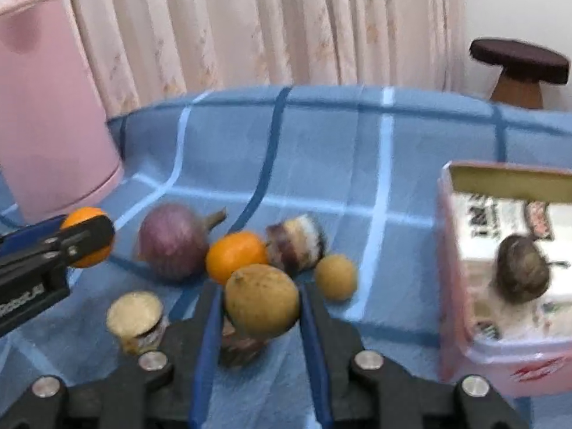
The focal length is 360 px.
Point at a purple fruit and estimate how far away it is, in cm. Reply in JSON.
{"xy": [174, 250], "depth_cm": 21.9}
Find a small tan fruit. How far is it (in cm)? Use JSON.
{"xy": [336, 277], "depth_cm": 20.0}
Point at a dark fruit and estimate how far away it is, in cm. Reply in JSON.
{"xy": [522, 269], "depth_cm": 16.0}
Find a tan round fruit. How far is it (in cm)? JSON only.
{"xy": [263, 301], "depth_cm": 10.9}
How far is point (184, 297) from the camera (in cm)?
22.7
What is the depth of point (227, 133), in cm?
35.2
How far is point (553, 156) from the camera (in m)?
0.227
